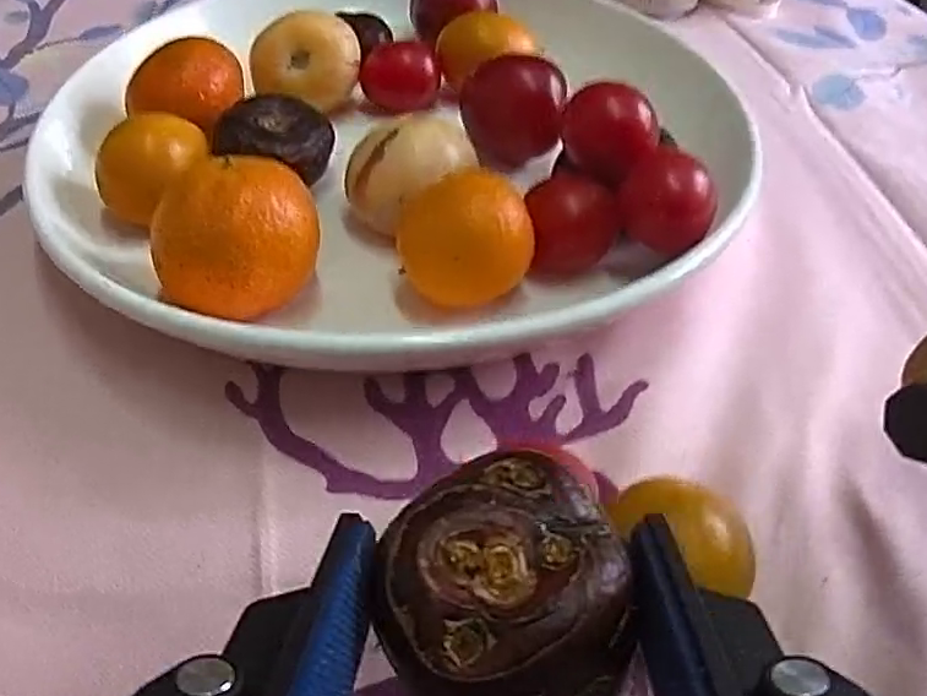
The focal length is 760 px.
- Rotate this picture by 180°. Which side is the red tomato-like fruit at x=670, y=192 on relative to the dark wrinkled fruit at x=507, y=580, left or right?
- Left.
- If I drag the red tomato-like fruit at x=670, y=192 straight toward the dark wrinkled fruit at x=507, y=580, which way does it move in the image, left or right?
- Left.
